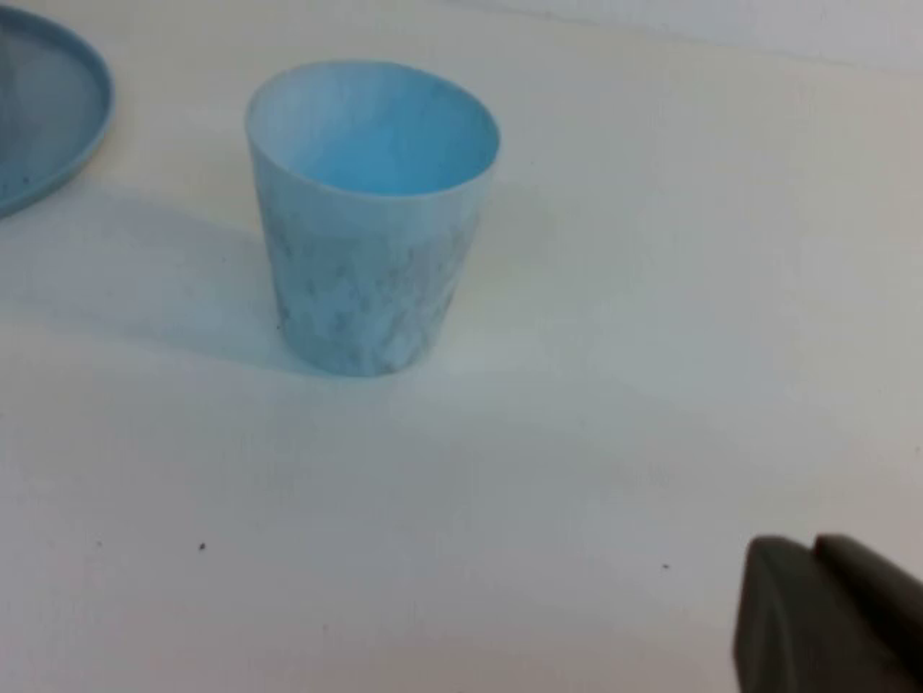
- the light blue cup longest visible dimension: 4 inches
